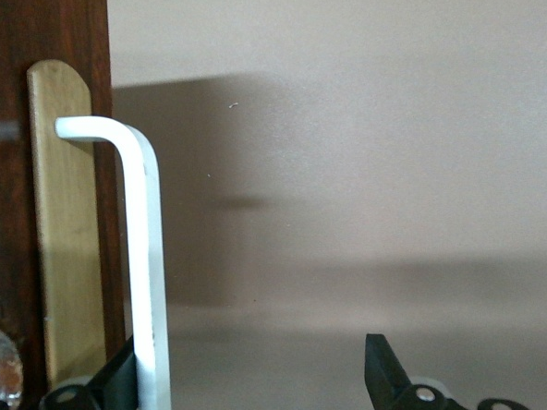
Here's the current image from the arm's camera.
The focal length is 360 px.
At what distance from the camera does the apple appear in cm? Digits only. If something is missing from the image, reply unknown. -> unknown
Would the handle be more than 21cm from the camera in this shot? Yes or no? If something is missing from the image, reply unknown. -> No
